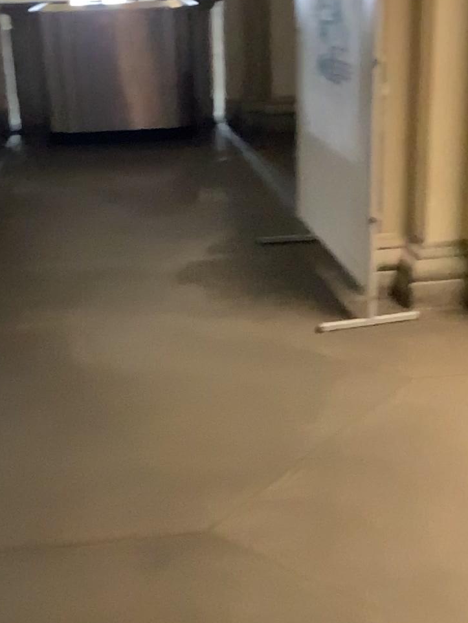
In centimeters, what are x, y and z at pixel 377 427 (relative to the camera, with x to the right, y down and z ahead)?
(46, 37, 331)

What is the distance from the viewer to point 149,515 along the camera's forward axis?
9.34 ft

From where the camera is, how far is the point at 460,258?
169 inches

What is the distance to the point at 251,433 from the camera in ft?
10.8

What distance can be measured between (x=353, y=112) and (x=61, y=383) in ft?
5.74

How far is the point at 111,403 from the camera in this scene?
11.6 ft

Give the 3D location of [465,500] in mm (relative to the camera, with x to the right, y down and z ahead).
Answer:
(642, 527, 2875)

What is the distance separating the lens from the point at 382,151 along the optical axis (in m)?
4.31

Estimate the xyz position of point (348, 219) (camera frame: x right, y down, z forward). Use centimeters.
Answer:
(51, -41, 458)

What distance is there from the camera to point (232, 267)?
4.85 meters

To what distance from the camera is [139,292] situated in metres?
4.58

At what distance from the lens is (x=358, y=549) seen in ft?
8.75

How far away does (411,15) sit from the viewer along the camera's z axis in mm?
4128
